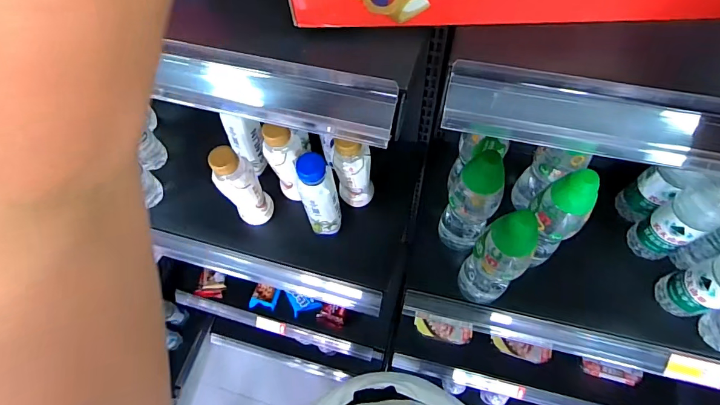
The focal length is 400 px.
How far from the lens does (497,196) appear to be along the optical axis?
0.523 meters

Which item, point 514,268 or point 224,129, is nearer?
point 514,268

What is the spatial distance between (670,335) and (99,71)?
829mm

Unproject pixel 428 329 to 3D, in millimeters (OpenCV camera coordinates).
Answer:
(189, 348, 1086)

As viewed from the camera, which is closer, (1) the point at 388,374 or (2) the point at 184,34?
(2) the point at 184,34

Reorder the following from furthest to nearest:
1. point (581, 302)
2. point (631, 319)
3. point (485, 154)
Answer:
1. point (581, 302)
2. point (631, 319)
3. point (485, 154)

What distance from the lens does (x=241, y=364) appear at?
1.522m

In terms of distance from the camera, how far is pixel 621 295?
717 millimetres

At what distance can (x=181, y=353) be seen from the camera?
4.701ft

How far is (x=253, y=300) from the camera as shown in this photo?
118.6cm

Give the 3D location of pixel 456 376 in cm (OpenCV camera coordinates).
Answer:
(31.2, 56.4, 127.8)

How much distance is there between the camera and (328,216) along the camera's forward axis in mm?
621

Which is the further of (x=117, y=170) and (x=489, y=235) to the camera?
(x=489, y=235)

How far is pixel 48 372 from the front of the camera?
155mm

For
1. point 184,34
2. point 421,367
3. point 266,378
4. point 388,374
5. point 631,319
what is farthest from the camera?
point 266,378

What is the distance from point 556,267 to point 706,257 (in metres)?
0.268

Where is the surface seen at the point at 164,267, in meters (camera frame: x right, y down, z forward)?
(-0.606, 0.202, 1.228)

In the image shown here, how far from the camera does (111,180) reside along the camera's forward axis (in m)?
0.181

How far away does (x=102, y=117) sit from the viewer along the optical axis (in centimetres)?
16.5

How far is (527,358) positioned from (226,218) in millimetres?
853

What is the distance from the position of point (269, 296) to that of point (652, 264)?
3.063 feet

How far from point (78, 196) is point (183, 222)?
0.623 metres

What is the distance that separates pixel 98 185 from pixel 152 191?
1.911ft
